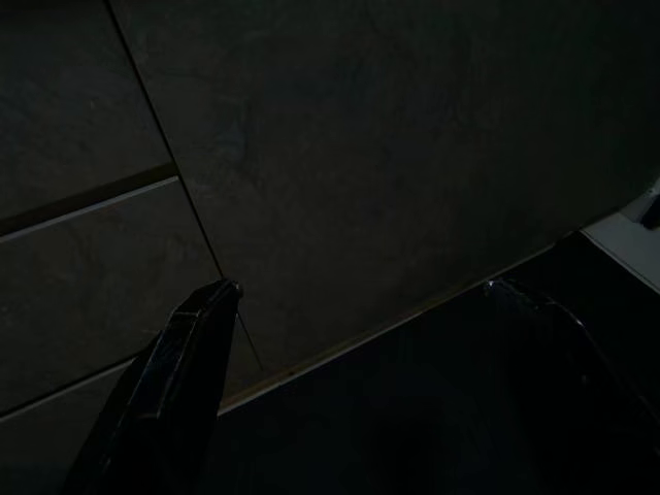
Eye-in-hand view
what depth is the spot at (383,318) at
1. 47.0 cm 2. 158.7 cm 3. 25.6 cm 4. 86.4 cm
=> 4
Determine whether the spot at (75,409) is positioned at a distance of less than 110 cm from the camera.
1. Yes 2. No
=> 1
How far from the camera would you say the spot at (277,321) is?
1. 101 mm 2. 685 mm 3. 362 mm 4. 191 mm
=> 2
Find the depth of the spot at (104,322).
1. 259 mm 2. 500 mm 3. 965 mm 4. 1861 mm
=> 2
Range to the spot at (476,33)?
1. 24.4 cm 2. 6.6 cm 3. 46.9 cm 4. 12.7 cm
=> 3
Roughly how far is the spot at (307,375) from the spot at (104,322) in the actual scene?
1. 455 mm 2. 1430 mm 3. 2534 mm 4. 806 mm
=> 1
